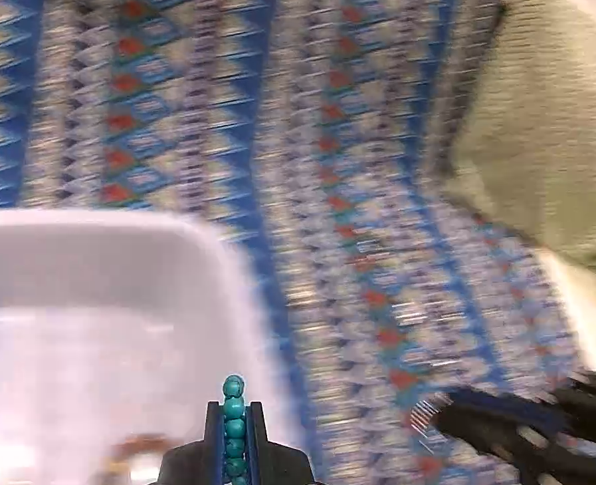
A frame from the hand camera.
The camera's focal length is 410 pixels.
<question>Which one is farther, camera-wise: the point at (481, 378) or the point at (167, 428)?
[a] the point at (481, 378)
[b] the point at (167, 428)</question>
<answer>a</answer>
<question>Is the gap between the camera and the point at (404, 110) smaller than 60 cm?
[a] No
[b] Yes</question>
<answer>b</answer>
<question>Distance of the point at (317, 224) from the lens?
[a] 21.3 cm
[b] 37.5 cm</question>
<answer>b</answer>
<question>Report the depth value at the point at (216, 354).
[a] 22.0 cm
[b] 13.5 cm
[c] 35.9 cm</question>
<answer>a</answer>
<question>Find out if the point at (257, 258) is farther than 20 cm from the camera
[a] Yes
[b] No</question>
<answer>a</answer>
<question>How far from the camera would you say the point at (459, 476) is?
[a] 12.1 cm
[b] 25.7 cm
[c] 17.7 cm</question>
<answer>b</answer>
